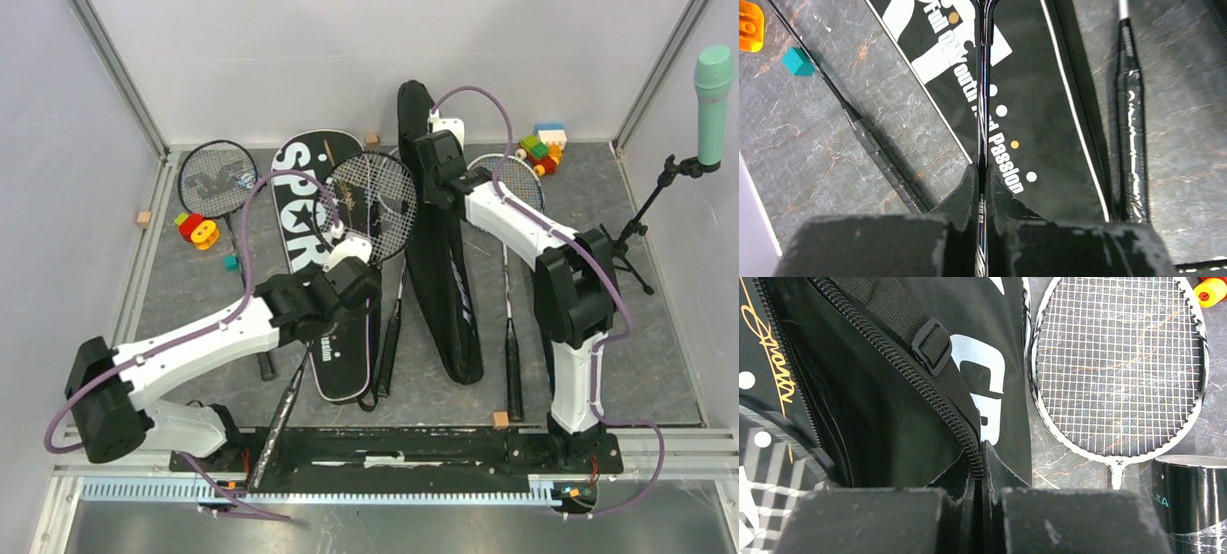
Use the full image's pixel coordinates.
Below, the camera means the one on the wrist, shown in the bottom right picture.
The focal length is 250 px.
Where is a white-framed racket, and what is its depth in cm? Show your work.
Pixel: (1119, 363)
Edges: (1032, 382), (1207, 382)
Apparent size = 1207 - 1032 = 175 px
Actual size ≈ 19.7 cm
Depth = focal length · actual size / apparent size = 250 · 19.7 / 175 = 28.1 cm
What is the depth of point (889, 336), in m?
0.094
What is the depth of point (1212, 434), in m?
0.284
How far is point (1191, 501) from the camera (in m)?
0.230
